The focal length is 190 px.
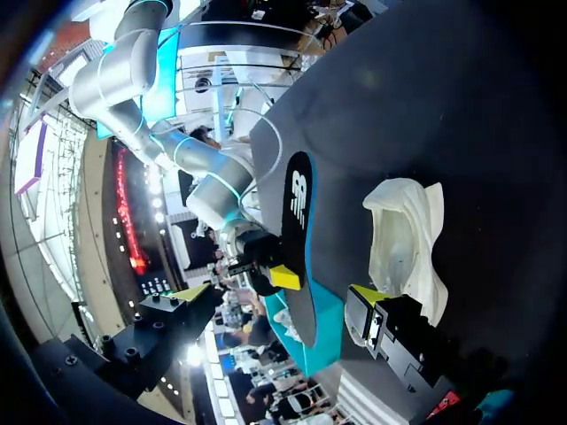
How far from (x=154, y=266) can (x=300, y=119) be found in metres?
6.792

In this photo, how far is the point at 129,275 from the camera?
14.927 ft

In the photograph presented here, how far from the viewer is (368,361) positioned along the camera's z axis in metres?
0.379

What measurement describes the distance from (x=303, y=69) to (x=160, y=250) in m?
6.387

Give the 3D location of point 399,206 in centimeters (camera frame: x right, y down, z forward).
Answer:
(12.9, -1.1, 17.8)

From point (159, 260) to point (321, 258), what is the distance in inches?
258.32

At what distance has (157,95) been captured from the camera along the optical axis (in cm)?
85.3

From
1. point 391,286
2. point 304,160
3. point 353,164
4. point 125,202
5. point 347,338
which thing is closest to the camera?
point 304,160

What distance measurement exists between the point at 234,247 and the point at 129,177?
6.509 meters

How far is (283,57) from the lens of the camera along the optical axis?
56.36 inches

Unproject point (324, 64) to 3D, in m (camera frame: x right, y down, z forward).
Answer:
(0.102, -0.362, 0.326)

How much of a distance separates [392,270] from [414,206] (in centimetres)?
12.5

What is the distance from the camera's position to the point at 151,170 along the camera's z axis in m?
5.037

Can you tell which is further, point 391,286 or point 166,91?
point 166,91

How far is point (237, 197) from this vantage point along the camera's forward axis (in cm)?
42.7

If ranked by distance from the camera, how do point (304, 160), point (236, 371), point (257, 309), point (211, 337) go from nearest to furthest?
point (304, 160) → point (257, 309) → point (236, 371) → point (211, 337)

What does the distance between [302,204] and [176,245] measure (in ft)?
21.719

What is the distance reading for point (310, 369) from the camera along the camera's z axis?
0.464 meters

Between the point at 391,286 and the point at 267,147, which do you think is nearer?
the point at 391,286

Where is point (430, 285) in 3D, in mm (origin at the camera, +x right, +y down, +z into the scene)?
(191, 88, 173)

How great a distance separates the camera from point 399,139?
0.241 meters

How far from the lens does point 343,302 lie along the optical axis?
0.469m

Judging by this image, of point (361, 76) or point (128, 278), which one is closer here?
point (361, 76)
